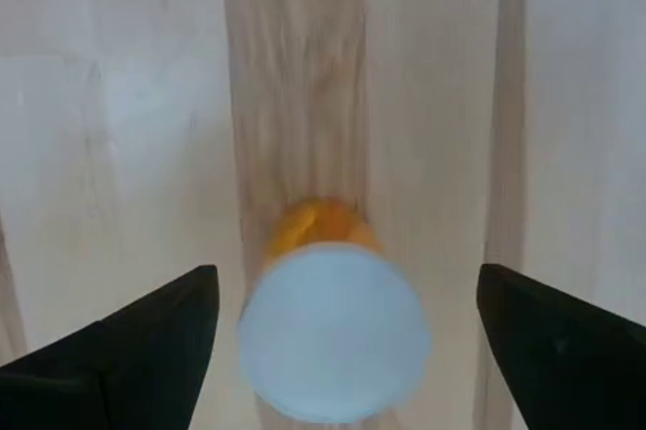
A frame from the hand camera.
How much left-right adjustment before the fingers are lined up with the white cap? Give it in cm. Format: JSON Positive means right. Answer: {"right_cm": -0.5}
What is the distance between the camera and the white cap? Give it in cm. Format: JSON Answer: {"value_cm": 10.7}
